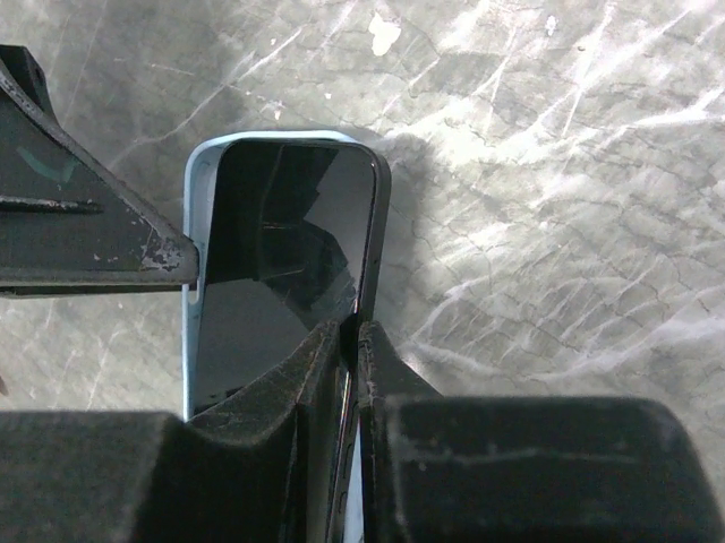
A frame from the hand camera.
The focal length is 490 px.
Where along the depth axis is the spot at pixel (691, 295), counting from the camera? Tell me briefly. The estimated depth of the spot at pixel (691, 295) from the camera is 5 in.
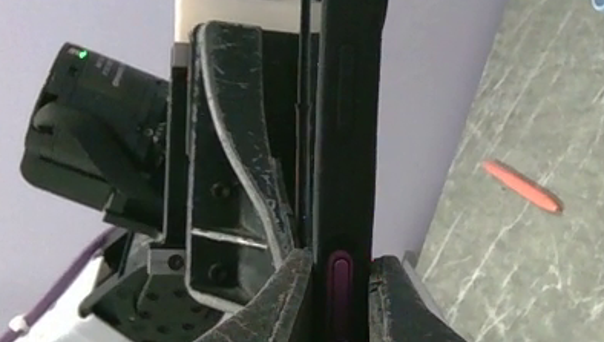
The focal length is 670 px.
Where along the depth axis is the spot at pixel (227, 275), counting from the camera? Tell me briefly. The estimated depth of the spot at pixel (227, 275) from the camera is 9 in.
